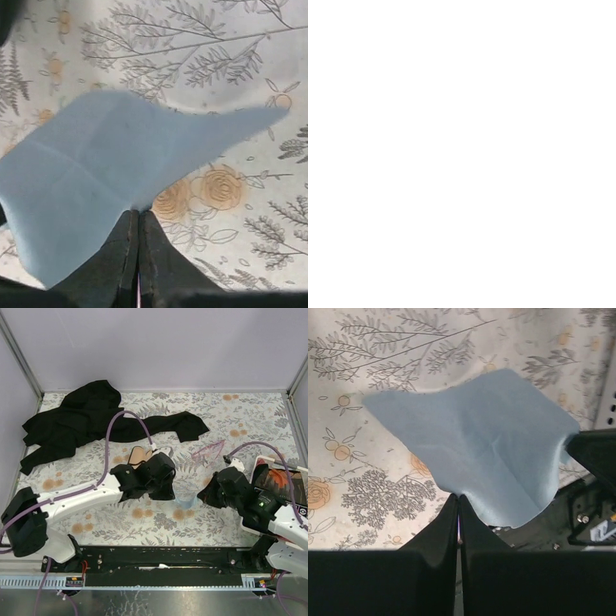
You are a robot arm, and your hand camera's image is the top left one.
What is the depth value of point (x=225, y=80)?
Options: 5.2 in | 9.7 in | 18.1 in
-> 9.7 in
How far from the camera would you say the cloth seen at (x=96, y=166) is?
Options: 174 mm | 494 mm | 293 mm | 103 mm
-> 174 mm
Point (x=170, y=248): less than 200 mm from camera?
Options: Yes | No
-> Yes
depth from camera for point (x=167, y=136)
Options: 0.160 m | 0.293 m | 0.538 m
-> 0.160 m
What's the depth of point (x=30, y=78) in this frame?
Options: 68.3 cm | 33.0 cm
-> 33.0 cm
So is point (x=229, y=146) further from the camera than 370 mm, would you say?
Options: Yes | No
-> No
